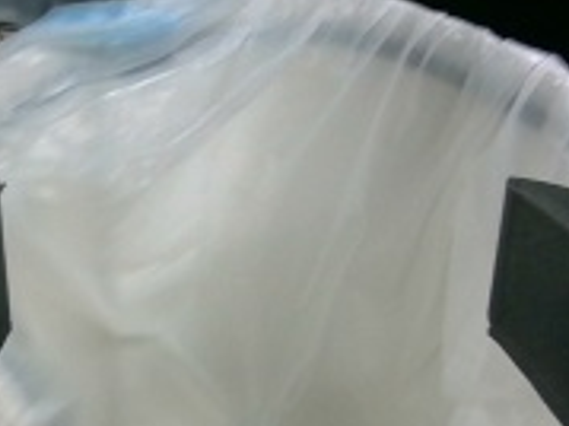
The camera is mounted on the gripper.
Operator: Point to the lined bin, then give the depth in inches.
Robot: (284,265), 11 in
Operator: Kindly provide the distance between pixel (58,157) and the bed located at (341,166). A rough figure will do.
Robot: No bed in view, so I can't say.
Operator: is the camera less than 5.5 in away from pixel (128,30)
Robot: Nope
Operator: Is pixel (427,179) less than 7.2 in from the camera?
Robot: Nope
